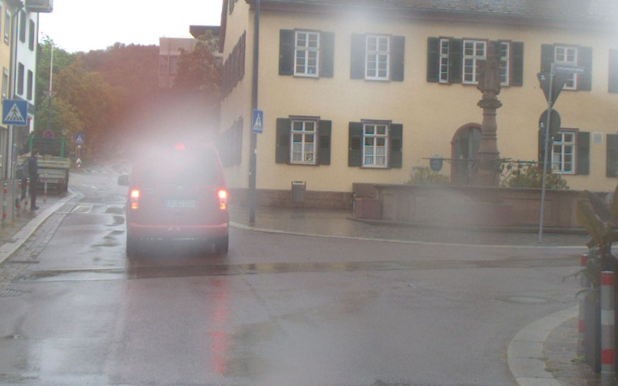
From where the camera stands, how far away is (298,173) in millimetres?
34827

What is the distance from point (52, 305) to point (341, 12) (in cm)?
2597

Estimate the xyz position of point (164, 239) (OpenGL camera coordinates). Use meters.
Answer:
(-2.37, -0.72, -15.79)

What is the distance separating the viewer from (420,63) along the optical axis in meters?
35.6

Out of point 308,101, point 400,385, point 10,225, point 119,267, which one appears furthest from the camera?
point 308,101

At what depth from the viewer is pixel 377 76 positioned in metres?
35.4

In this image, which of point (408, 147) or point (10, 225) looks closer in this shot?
point (10, 225)

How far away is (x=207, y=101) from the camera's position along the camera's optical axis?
168 ft

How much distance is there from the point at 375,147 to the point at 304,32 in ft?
15.6

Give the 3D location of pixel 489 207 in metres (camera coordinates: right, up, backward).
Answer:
(4.40, -0.33, -23.59)

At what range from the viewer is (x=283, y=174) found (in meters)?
34.7

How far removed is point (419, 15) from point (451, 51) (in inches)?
71.1

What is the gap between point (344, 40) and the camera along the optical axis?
1384 inches

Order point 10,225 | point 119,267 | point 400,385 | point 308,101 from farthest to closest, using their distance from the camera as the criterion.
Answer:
point 308,101 > point 10,225 > point 119,267 > point 400,385

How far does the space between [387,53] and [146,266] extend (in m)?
22.4

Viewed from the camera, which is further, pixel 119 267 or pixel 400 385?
pixel 119 267

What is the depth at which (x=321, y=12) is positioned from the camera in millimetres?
34653

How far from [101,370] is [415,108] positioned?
2923 cm

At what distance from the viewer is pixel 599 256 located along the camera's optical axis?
25.7ft

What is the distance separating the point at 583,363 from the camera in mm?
7243

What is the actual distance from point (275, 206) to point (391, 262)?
19.3 metres

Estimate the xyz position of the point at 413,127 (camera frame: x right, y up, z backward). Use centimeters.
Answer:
(385, 229, -3561)
